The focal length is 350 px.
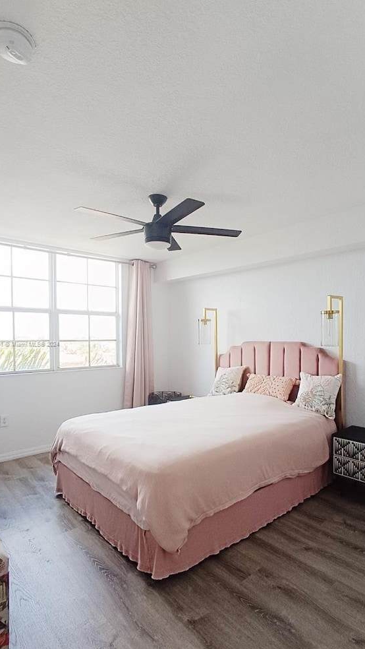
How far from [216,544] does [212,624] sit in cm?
54

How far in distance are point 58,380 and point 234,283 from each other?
2535mm

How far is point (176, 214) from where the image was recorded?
2542 mm

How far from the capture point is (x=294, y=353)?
12.4 ft

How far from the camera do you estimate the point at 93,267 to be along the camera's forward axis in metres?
4.86

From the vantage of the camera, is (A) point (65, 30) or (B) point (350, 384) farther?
(B) point (350, 384)

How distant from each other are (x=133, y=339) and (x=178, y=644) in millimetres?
3722

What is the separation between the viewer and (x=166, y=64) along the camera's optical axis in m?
1.56

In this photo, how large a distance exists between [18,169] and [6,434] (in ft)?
9.25

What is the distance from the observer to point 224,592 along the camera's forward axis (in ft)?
5.92

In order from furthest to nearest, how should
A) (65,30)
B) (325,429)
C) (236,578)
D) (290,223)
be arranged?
(290,223) → (325,429) → (236,578) → (65,30)

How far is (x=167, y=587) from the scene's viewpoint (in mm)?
1844

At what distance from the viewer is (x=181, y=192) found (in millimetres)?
2881

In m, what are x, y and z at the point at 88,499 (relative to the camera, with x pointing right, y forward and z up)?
(-0.68, 2.49, -1.27)

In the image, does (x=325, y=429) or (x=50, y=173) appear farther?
(x=325, y=429)

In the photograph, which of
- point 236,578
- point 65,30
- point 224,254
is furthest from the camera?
point 224,254

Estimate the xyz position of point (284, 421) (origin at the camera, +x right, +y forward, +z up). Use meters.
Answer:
(0.85, 2.88, -0.80)

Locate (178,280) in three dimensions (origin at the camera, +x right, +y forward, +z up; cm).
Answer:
(-5, 523, 63)

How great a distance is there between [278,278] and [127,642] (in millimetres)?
3511

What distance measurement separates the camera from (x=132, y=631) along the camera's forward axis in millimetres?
1558

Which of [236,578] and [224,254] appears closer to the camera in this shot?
[236,578]

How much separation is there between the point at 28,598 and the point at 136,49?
2.62m

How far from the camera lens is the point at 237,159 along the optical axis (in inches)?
93.6
